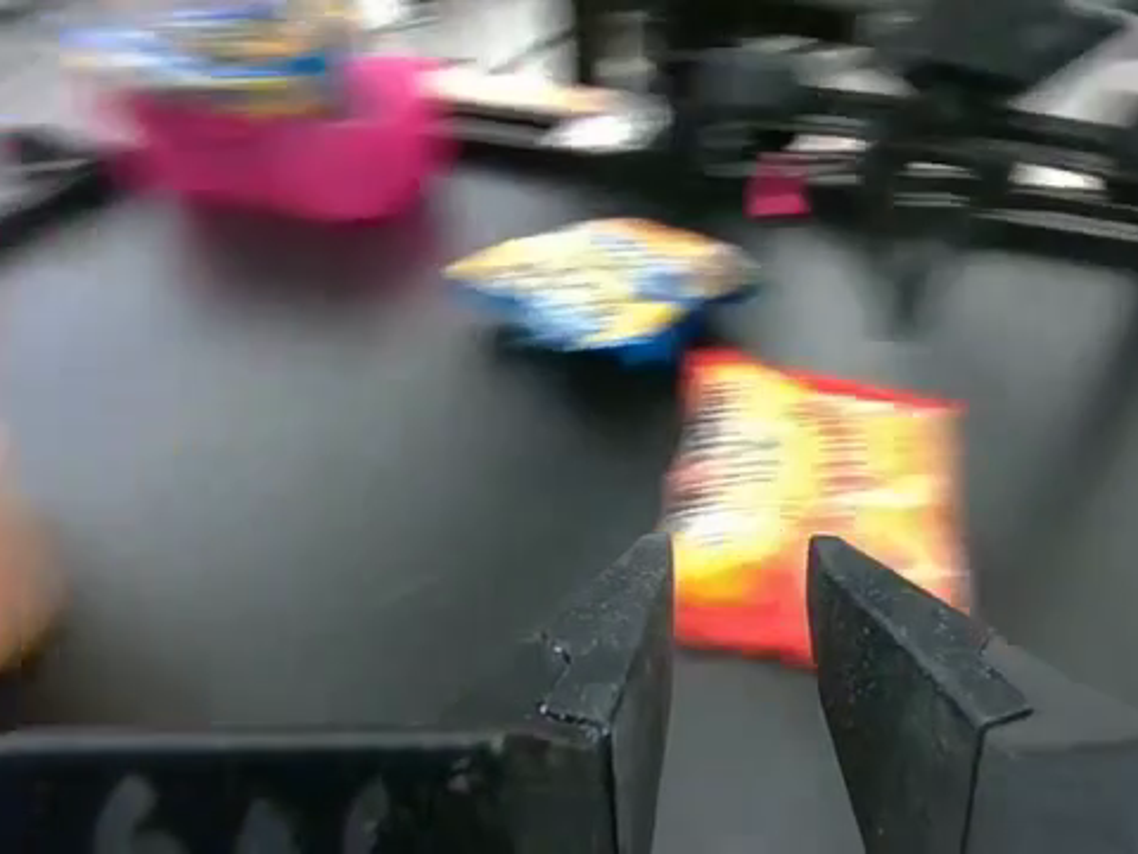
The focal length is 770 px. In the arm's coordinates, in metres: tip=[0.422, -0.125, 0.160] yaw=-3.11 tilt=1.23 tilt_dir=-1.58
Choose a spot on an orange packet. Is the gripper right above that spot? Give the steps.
Orange packet: pixel (809, 501)
Spot straight below the gripper: below the image
Error right in the image ≈ 0.057 m
Error up in the image ≈ 0.147 m
Image right, in the arm's axes = (cos(yaw), sin(yaw)) = (cos(-3.11), sin(-3.11)) = (-1.000, -0.032)
Image up, in the arm's axes = (-sin(yaw), cos(yaw)) = (0.032, -1.000)
Move = error right × image right + error up × image up = 0.057 × (-1.000, -0.032) + 0.147 × (0.032, -1.000) = (-0.052, -0.149) m
Target = tip + move = (0.422, -0.125) + (-0.052, -0.149) = (0.370, -0.274) m
Length of the move = √((-0.052)² + (-0.149)²) = 0.158 m
Lined up (within 0.02 m)? 0.158 ≥ 0.02, so no
